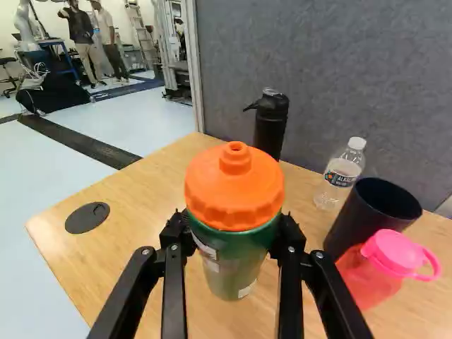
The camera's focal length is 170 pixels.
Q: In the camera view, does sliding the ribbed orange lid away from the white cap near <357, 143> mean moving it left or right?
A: left
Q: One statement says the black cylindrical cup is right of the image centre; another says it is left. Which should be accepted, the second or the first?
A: the first
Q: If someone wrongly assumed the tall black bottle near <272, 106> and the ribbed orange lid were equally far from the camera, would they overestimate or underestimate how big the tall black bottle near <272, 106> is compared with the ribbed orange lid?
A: underestimate
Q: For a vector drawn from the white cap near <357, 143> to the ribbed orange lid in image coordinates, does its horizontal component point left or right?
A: left
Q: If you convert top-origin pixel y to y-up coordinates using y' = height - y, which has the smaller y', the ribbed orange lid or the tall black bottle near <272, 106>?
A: the ribbed orange lid
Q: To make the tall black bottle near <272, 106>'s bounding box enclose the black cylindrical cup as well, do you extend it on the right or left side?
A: right
